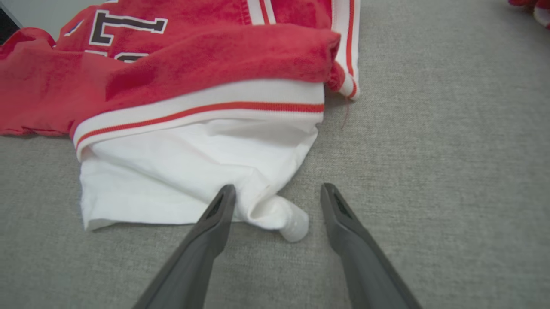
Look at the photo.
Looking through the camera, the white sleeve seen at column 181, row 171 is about 0.107 m away.
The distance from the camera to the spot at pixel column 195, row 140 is 0.116 m.
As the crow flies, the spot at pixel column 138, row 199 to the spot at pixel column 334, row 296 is 0.108 m.
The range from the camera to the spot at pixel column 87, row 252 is 0.110 m.
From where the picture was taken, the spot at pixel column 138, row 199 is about 0.113 m away.
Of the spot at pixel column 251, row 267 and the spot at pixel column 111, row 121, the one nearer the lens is the spot at pixel column 251, row 267.
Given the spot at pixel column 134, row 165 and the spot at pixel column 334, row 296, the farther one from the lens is the spot at pixel column 134, row 165.
